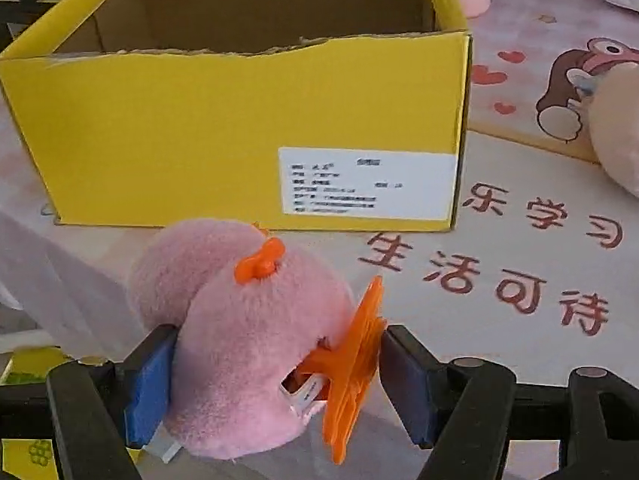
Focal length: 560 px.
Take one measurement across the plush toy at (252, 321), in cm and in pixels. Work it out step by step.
Real size ≈ 5.4 cm
Edge pixels: (230, 457), (267, 237)
Apparent size = √((267 - 230)² + (457 - 237)²) = 223 px
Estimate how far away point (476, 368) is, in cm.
9.4
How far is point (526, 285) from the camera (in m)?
0.264
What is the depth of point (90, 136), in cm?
28.5
